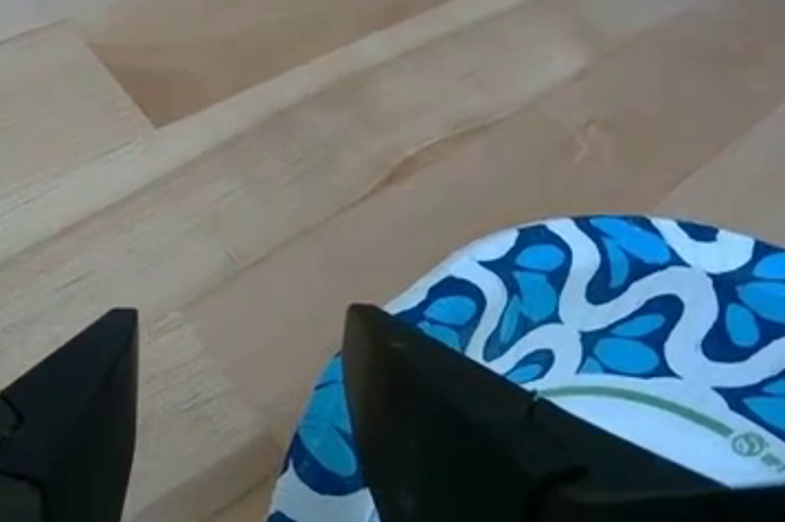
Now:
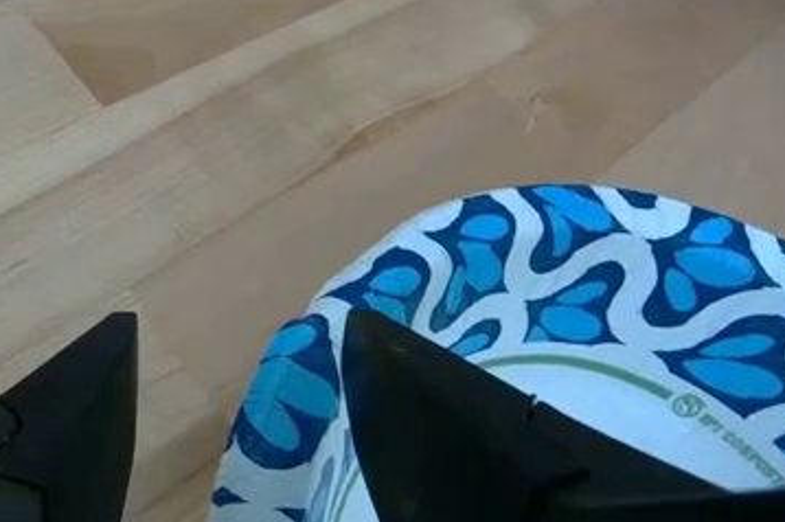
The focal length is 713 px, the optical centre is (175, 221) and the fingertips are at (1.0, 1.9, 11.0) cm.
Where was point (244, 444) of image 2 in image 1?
[300, 468]
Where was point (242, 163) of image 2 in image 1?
[292, 187]
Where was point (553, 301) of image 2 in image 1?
[608, 333]
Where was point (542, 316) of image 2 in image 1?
[596, 348]
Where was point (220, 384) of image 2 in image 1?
[269, 406]
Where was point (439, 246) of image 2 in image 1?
[494, 275]
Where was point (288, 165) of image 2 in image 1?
[338, 190]
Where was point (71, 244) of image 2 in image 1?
[123, 264]
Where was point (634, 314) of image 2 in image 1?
[693, 349]
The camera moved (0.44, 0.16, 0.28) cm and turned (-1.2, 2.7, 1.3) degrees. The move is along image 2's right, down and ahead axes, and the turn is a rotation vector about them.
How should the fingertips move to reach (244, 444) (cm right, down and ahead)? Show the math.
In image 1: (300, 468)
Lens distortion: small
Without the rotation = (300, 468) rotated by (1.2, -2.7, -1.3) degrees = (270, 447)
Shift in x = 270 - 244 = 26 px
Pixels from centre = 270 - 175 = 95 px
Depth = (focal length * move right - pixels from centre * move ahead) / shift = (713 * 0.44 - 95 * 0.28) / 26 = (313.72 - 26.6) / 26 = 287.12 / 26 = 11.0 cm
Right of the camera = (x - centre x) * depth / focal length = (244 - 175) * 11.0 / 713 = 1.1 cm
Down from the camera = (y - centre y) * depth / focal length = (444 - 221) * 11.0 / 713 = 3.4 cm
From the fingertips = (right, down, depth) - fingertips = (1.1, 3.4, 11.0) - (1.0, 1.9, 11.0) = (0.1, 1.5, 0.0) cm
Between the fingers? maybe
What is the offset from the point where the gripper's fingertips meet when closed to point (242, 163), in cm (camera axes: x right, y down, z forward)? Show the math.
In image 1: (292, 187)
Lens distortion: small
Without the rotation = (292, 187) rotated by (1.2, -2.7, -1.3) degrees = (257, 170)
Shift in x = 257 - 242 = 15 px
Pixels from centre = 257 - 175 = 82 px
Depth = (focal length * move right - pixels from centre * move ahead) / shift = (713 * 0.44 - 82 * 0.28) / 15 = (313.72 - 22.96) / 15 = 290.76 / 15 = 19.4 cm
Right of the camera = (x - centre x) * depth / focal length = (242 - 175) * 19.4 / 713 = 1.8 cm
Down from the camera = (y - centre y) * depth / focal length = (163 - 221) * 19.4 / 713 = -1.6 cm
From the fingertips = (right, down, depth) - fingertips = (1.8, -1.6, 19.4) - (1.0, 1.9, 11.0) = (0.8, -3.5, 8.4) cm
Between the fingers? no
